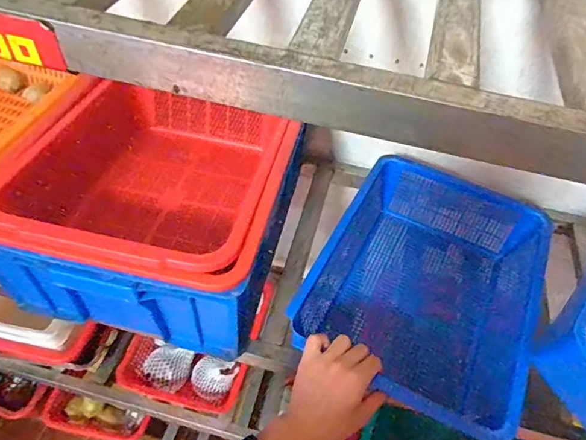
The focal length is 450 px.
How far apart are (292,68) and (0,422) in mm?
1474

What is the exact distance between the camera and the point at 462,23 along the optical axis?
0.350 meters

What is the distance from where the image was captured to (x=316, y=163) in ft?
2.926

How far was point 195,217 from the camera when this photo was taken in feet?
2.507

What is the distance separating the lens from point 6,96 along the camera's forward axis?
85.0 cm

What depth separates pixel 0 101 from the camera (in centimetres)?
84.7

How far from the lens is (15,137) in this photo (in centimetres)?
60.3

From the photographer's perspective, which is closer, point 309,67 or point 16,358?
point 309,67

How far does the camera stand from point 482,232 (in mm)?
763

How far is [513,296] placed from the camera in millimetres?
722

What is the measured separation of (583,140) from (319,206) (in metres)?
0.597

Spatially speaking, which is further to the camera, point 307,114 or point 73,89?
point 73,89

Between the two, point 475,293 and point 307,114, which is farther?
point 475,293

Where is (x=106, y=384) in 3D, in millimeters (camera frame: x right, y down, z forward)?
(-440, 389, 1047)

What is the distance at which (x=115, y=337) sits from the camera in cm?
105.3

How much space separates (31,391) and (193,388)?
0.637 metres

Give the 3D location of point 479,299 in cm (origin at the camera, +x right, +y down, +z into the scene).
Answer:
(31.3, 13.3, 73.6)

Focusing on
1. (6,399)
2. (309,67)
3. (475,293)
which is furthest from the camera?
(6,399)

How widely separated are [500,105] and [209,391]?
0.882m

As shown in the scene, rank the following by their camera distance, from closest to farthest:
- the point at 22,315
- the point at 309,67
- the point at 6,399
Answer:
the point at 309,67 < the point at 22,315 < the point at 6,399

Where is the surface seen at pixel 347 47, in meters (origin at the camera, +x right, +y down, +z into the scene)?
(0.090, -0.282, 0.744)

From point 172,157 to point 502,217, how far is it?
1.879 feet

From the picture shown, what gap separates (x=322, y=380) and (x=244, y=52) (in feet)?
1.155
